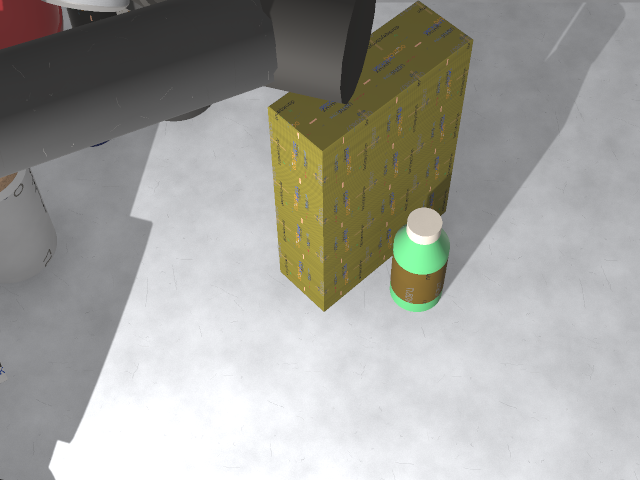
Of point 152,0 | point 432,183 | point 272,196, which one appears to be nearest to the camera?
point 152,0

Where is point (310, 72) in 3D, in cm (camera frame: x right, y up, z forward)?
(-0.5, 8.1, 50.8)

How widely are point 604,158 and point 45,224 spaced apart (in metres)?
0.561

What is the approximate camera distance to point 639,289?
0.994 meters

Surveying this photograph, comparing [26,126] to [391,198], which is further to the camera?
[391,198]

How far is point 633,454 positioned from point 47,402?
0.515 meters

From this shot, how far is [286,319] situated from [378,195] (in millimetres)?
159

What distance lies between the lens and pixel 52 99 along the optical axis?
17.89 inches

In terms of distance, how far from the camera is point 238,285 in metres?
1.000

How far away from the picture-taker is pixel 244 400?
3.069 ft

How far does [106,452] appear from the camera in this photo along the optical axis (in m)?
0.910

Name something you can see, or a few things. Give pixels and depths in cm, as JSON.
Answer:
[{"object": "bottle", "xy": [419, 261], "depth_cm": 91.4}]

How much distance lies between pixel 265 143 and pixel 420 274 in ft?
0.844

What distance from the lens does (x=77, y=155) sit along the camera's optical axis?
1.087 m

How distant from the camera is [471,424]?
92.1cm

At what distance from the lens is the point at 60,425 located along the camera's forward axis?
0.924 metres

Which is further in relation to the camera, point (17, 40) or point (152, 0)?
point (17, 40)

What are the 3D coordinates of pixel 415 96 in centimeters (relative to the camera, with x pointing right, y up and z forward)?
(7.5, 11.3, 83.1)
